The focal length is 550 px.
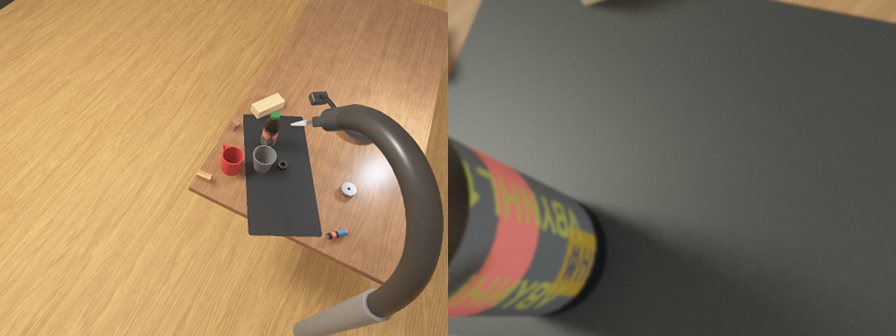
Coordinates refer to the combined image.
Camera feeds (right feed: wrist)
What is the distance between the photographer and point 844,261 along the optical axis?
0.224 meters

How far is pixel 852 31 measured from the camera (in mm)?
250

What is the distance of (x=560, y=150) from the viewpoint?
0.887ft

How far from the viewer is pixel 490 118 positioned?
28.4cm

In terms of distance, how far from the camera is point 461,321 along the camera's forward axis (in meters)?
0.260
